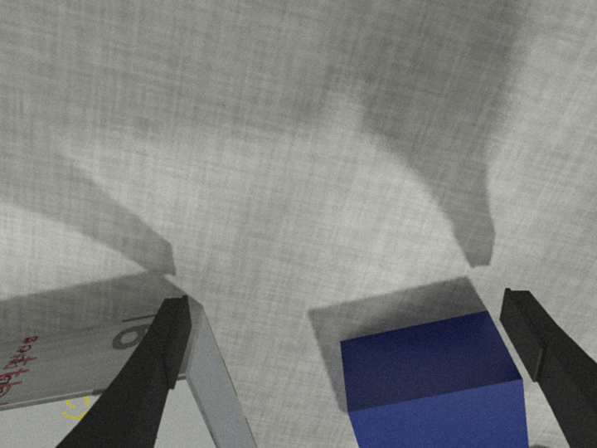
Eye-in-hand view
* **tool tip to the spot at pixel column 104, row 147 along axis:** 1.3 centimetres
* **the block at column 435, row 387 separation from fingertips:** 3.2 centimetres
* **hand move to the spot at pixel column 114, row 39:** left: 5.4 centimetres, up: 6.5 centimetres and forward: 1.3 centimetres
